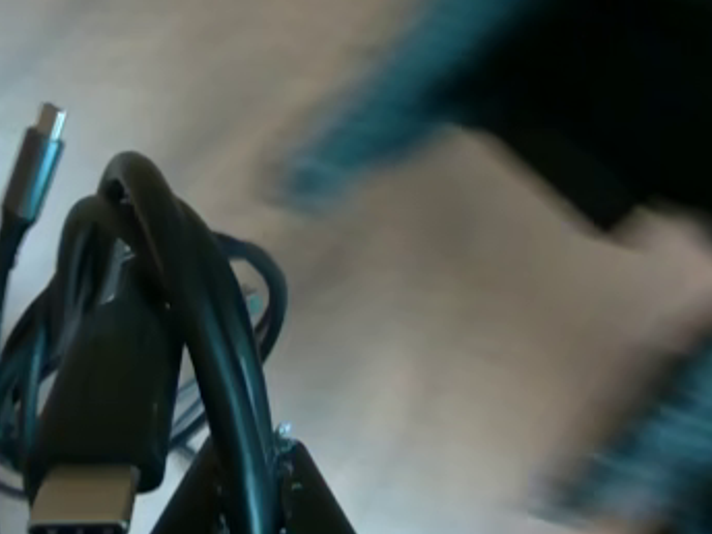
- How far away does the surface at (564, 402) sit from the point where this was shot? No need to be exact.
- 45 cm.
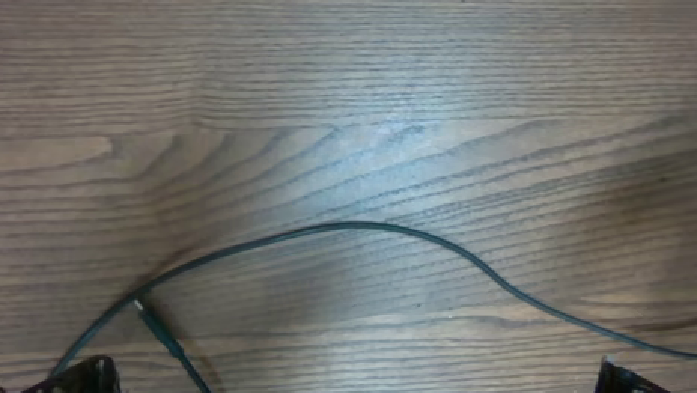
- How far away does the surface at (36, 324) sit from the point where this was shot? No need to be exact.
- 29 cm.
